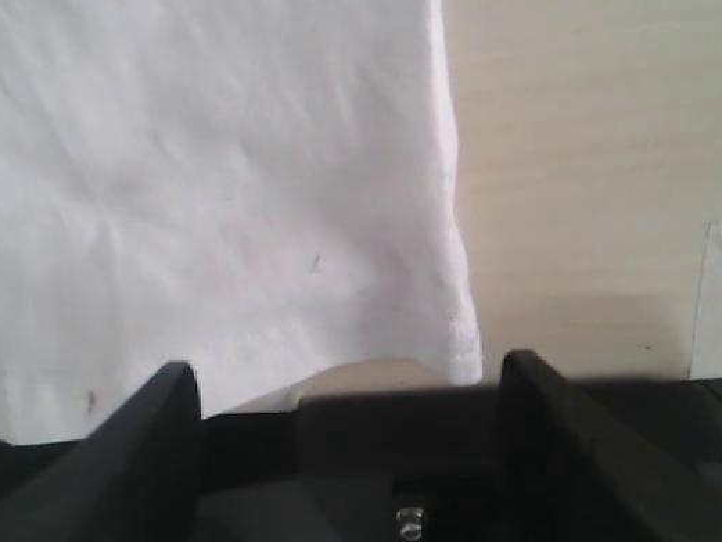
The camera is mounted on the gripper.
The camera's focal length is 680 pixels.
Looking at this photo, what's the depth of the point at <283, 47>? No need to be exact. Spell it out.
Fourteen centimetres.
Looking at this photo, what's the depth of the point at <548, 90>? No need to be exact. Spell it out.
Fifteen centimetres.
Looking at this photo, what's the depth of the point at <538, 408>? No need to be exact. Spell it out.
Ten centimetres.
Looking at this photo, what's the depth of the point at <573, 7>? No need to be exact. Spell it out.
Thirteen centimetres.
Looking at this photo, what's the depth of the point at <379, 469>? No need to be exact. Spell it out.
Twenty centimetres.
Looking at this photo, what's the depth of the point at <237, 9>? No need to be exact. Spell it out.
Thirteen centimetres.
So how far away from us is the point at <606, 154> in this picture? No need to be exact. Spell it out.
Sixteen centimetres.
